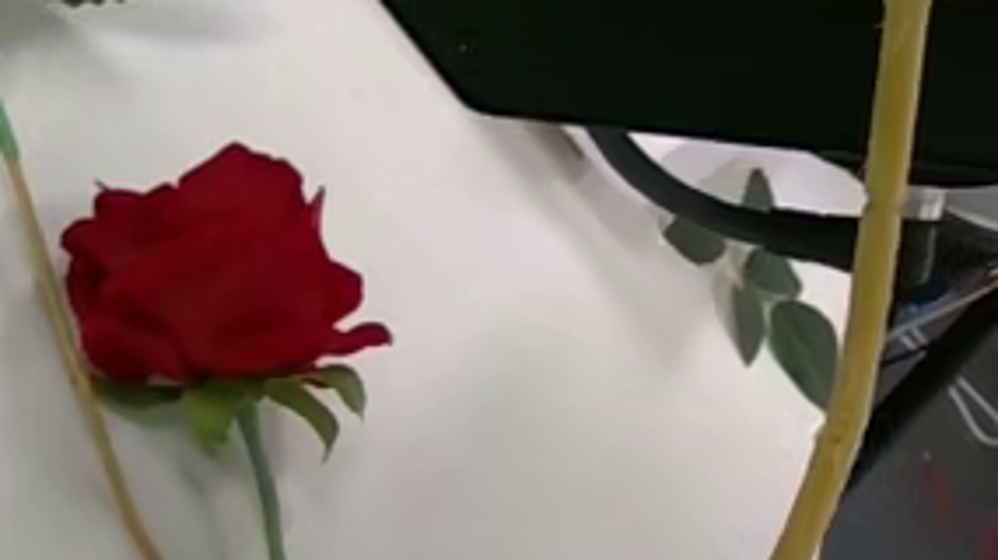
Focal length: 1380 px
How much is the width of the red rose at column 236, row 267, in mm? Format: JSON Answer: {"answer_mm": 68}
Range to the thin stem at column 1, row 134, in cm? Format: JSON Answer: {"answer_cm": 38.4}
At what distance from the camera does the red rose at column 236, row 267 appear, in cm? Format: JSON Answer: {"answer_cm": 36.9}
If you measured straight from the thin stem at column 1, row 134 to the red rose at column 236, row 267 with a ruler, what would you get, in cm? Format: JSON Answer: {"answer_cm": 8.2}
